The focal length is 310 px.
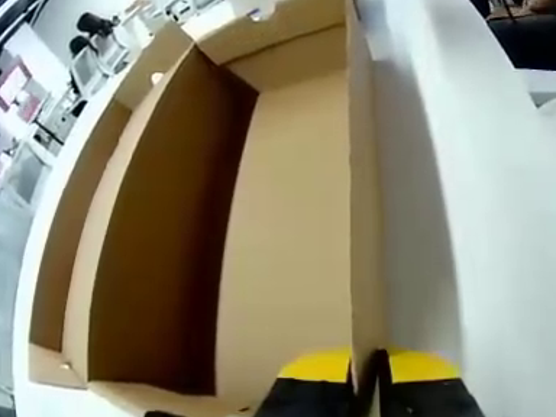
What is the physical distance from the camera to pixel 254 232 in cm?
23.0

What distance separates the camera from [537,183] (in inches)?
5.48

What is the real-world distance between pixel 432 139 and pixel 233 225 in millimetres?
164

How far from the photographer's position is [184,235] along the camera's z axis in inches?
9.05

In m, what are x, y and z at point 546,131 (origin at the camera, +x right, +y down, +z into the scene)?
(0.185, -0.059, 0.148)

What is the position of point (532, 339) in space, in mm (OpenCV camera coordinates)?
(128, 72, 107)

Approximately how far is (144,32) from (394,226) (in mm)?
4502

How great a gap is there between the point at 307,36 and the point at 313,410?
0.272 meters

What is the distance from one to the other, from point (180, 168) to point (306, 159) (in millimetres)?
102

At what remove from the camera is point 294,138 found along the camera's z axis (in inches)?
9.99

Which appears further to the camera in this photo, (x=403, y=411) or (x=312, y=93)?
(x=312, y=93)

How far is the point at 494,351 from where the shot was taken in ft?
0.384

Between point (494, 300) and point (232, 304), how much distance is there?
0.172 m

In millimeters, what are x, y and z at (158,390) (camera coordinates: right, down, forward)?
(-81, 105, 152)

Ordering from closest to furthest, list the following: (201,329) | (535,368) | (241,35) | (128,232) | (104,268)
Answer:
(535,368) < (104,268) < (128,232) < (201,329) < (241,35)

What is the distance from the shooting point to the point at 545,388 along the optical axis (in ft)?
0.298

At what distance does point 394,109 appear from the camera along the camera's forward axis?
0.221 metres

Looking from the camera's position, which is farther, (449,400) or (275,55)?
(275,55)

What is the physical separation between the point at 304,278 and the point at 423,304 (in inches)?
3.00

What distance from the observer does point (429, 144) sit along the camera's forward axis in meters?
0.192

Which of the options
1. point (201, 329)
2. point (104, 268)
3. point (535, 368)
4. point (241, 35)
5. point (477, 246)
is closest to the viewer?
point (535, 368)

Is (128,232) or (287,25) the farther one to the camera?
(287,25)

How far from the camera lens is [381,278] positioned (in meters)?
0.151
